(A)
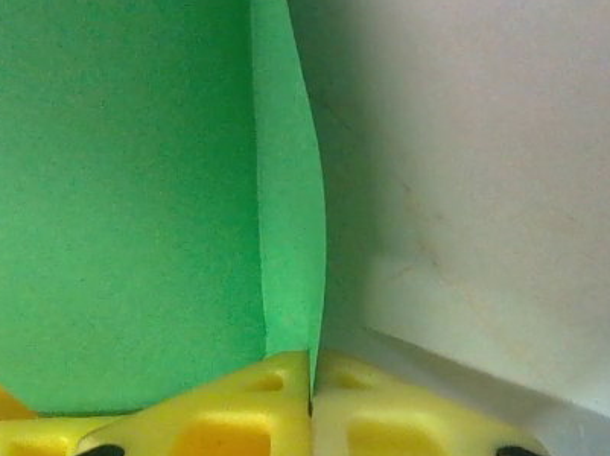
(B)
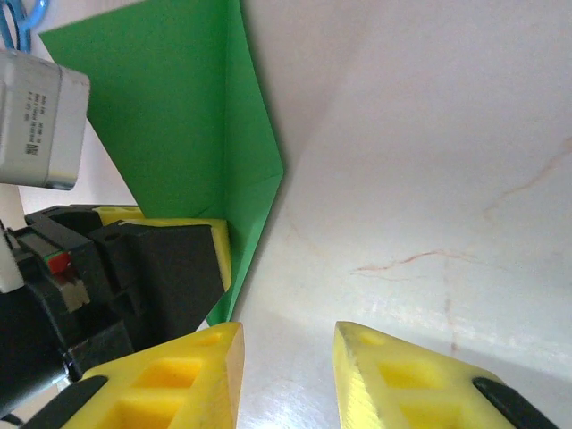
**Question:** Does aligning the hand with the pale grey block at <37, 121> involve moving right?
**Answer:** No.

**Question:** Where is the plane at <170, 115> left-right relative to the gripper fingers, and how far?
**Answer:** The lateral shift required before the jaws line up with the plane at <170, 115> is 56 mm left.

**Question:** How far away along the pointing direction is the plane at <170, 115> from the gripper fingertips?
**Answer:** The plane at <170, 115> lies ahead of the gripper tips, along the gripper axis, by 99 mm.

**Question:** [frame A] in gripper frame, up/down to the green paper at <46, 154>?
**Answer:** The up/down offset of the green paper at <46, 154> from the tool axis, in the gripper's own frame, is 37 mm up.

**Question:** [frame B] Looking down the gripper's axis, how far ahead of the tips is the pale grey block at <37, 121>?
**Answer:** The approach depth from the fingertips to the pale grey block at <37, 121> is about 44 mm.

